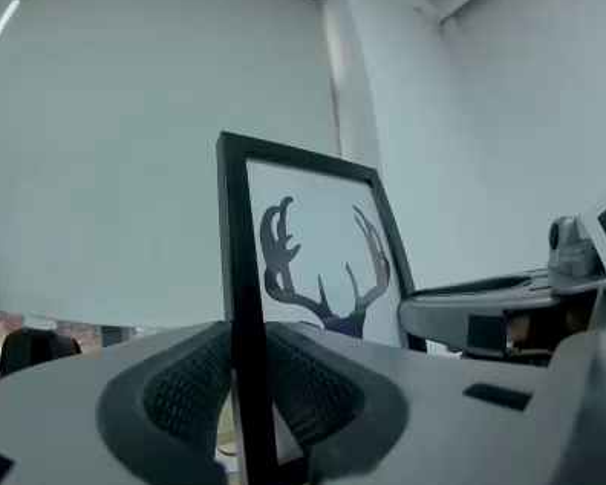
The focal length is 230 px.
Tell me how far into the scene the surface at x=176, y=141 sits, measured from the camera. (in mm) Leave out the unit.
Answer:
654
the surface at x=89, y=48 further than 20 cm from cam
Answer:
Yes
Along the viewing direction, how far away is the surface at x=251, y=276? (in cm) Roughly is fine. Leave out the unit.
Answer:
12
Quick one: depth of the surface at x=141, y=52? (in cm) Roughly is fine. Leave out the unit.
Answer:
55
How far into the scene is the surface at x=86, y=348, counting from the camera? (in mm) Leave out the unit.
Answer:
570
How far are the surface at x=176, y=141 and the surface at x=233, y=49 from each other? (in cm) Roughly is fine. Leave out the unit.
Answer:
51
